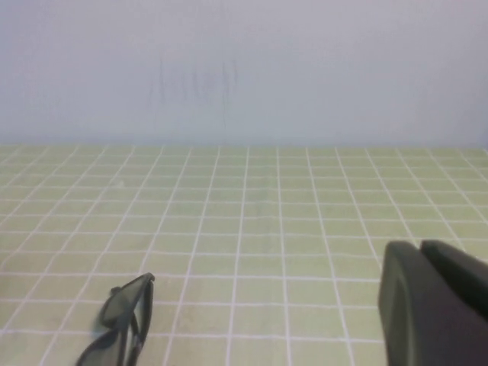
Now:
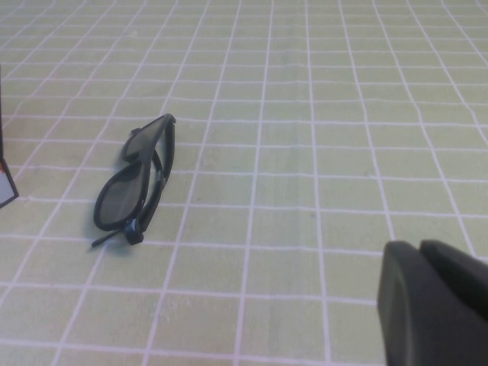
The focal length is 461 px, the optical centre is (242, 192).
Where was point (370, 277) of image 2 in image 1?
out of view
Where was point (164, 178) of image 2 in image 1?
[140, 343]
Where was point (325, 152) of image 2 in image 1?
[297, 310]
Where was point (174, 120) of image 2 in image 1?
[153, 278]
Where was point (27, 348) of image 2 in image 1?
out of view
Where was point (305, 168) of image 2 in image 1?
[277, 329]
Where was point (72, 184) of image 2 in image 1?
[49, 351]
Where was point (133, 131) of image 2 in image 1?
[112, 289]
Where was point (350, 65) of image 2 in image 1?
[318, 218]
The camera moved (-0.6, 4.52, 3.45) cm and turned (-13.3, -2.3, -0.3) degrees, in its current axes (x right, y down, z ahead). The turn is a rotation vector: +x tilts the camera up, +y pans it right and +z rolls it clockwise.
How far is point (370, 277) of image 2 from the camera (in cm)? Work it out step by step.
Same point in image 1: out of view, so can't triangulate
Estimated depth: about 30.9 cm
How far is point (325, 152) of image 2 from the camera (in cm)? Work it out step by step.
Same point in image 1: (297, 310)
Lens distortion: small
Without the rotation = (297, 310) rotated by (13.3, 2.3, 0.3) degrees = (314, 201)
Shift in y = 201 - 152 = 49 px
Pixels from centre = 201 - 192 = 9 px
Depth = (focal length * move down - pixels from centre * move ahead) / shift = (461 * 4.52 - 9 * 3.45) / 49 = (2083.72 - 31.05) / 49 = 2052.67 / 49 = 41.9 cm
